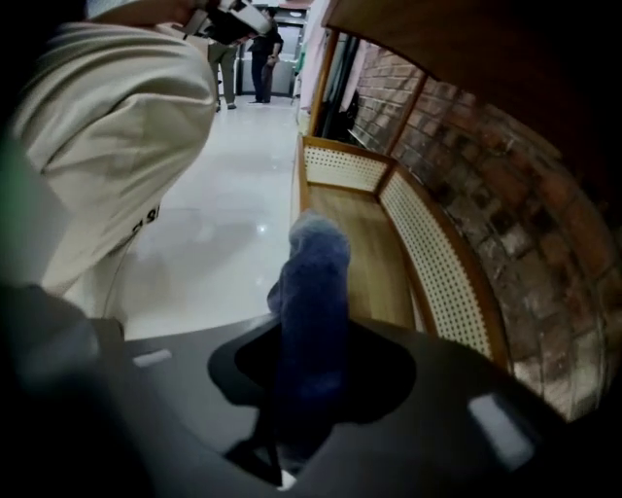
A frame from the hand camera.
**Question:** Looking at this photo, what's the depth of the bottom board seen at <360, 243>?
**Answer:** 34.4 cm

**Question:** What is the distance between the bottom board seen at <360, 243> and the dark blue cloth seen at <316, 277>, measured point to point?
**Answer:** 27.7 cm

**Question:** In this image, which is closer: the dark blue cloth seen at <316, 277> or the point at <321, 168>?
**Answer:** the dark blue cloth seen at <316, 277>

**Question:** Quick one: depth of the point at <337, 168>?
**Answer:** 39.2 cm

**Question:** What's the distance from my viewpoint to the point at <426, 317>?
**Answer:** 25.3 cm

